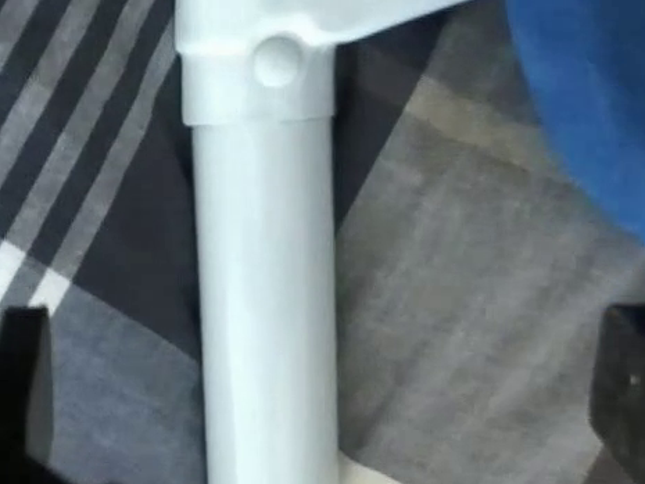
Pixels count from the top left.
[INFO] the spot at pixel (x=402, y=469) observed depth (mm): 236
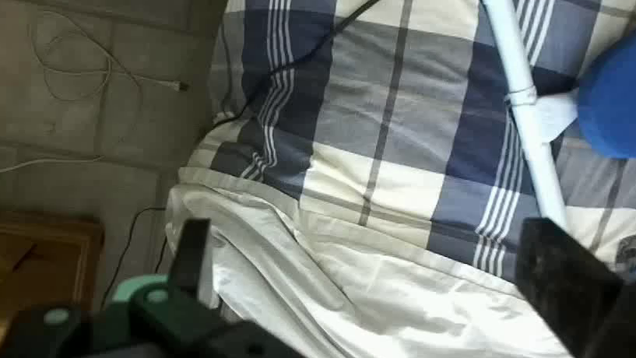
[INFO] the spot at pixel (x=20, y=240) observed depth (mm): 1030
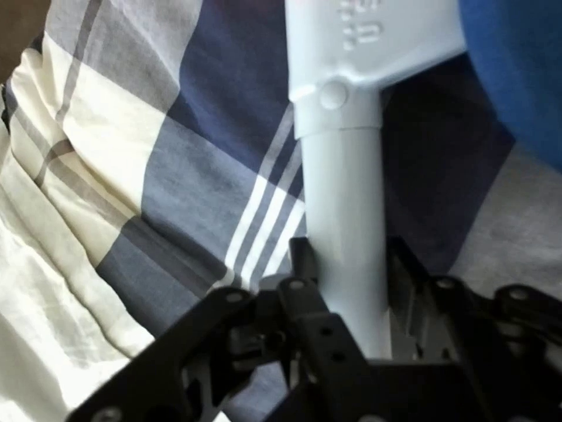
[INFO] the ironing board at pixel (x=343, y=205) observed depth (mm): 152
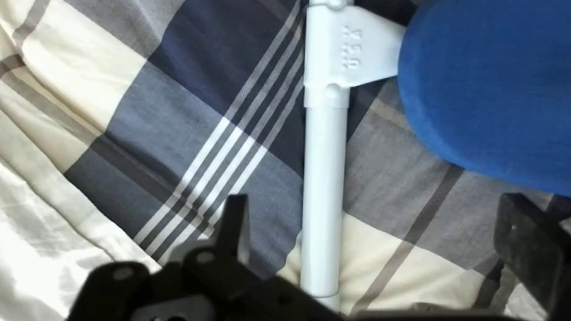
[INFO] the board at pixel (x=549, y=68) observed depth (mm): 300
